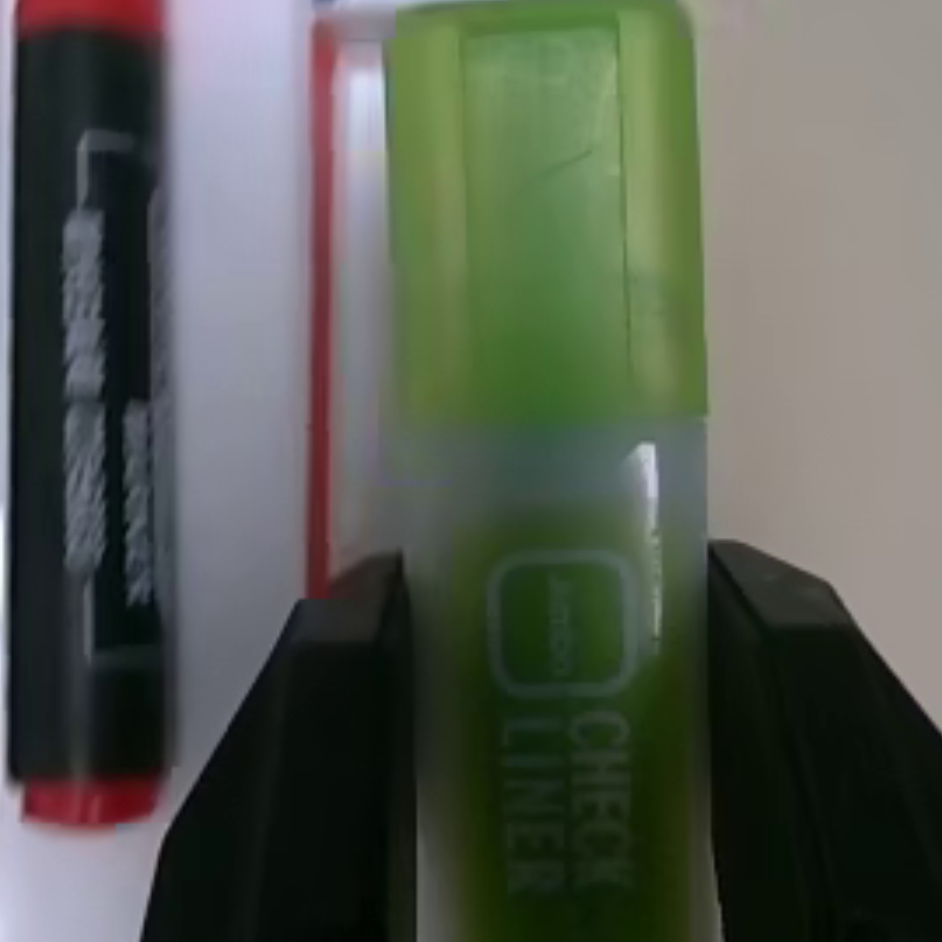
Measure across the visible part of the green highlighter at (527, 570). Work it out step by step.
True size ≈ 2.5 cm
Opposite edges: (411, 574), (705, 565)
Size in pixels = √((705 - 411)² + (574 - 565)²) = 294 px
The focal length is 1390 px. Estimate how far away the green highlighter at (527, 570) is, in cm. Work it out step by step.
Distance = focal length · true size / size in pixels = 1390 · 2.5 / 294 = 11.8 cm
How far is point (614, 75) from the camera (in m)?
0.116
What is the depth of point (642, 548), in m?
0.115
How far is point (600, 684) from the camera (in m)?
0.114
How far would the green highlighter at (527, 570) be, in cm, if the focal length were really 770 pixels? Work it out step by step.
Distance = focal length · true size / size in pixels = 770 · 2.5 / 294 = 6.5 cm
